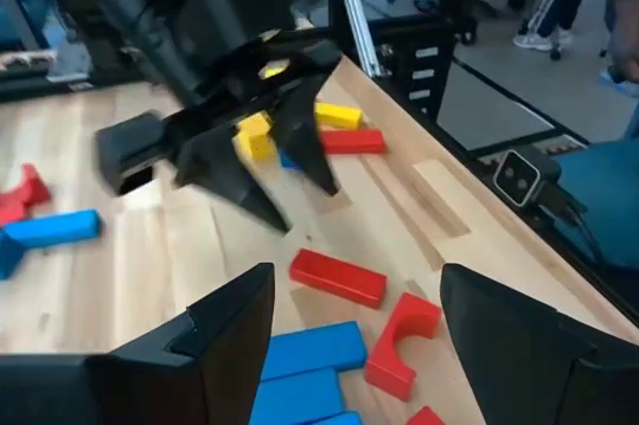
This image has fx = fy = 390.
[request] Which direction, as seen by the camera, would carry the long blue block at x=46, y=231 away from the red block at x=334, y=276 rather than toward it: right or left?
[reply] left
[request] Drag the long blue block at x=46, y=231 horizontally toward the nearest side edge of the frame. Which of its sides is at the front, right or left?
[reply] left
